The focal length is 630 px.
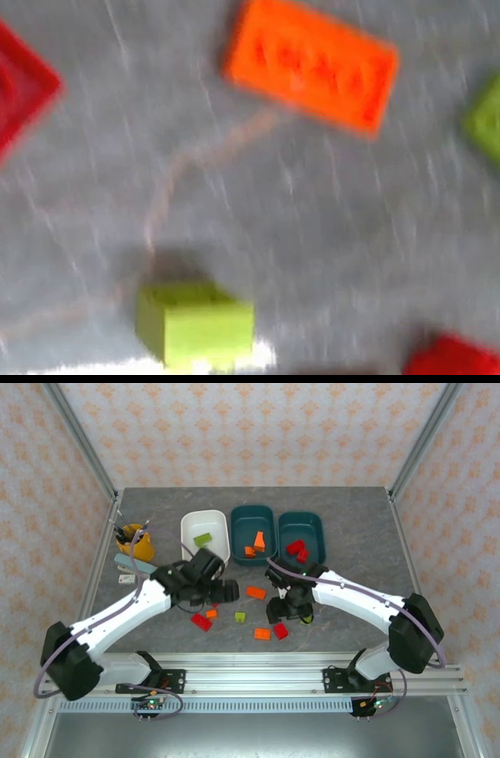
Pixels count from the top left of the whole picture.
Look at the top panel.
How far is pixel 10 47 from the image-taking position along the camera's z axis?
174 millimetres

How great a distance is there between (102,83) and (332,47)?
0.282ft

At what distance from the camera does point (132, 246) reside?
220 millimetres

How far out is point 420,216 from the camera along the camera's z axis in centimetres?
27.9

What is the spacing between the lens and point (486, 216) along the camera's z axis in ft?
0.970

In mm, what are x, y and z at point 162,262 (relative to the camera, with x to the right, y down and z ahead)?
(-32, 28, 226)

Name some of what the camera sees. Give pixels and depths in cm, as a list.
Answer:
- green brick (196, 321): 20.0 cm

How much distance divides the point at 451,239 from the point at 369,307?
0.162 ft

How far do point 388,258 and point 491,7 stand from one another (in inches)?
4.51

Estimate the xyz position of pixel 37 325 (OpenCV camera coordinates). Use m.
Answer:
(-0.074, 0.048, 0.207)

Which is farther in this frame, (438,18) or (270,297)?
(438,18)

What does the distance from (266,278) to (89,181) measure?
80 millimetres

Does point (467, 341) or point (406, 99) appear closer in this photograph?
point (406, 99)

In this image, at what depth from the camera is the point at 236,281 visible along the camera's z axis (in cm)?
24.1

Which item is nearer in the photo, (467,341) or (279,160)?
(279,160)

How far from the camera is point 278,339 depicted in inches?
9.94

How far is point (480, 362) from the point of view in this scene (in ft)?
0.875

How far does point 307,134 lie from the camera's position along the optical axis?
0.249m
